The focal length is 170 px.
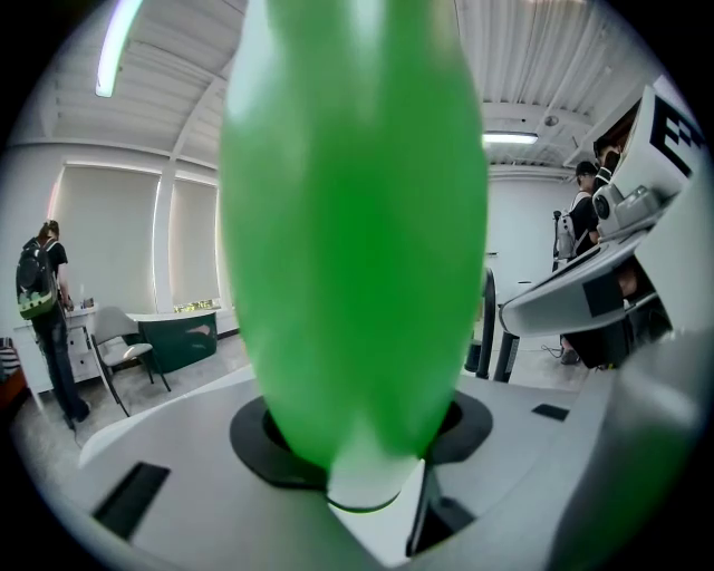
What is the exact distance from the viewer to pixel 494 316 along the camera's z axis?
0.29m

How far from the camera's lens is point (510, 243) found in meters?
2.38

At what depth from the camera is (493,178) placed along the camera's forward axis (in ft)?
7.42

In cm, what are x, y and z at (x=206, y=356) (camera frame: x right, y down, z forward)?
(-173.4, 82.2, 146.9)

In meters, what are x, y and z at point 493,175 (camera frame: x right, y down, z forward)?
(2.386, -1.927, 2.155)

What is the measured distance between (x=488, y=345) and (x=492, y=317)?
6.1cm

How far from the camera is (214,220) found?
6.913 ft

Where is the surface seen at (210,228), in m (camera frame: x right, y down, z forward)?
(-2.293, -0.893, 2.054)

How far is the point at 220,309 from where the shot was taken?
2199mm

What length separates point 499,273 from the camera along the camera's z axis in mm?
2537

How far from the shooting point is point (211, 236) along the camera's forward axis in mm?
2085

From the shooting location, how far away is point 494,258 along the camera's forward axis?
2.54 m

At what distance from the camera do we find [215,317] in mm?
1667
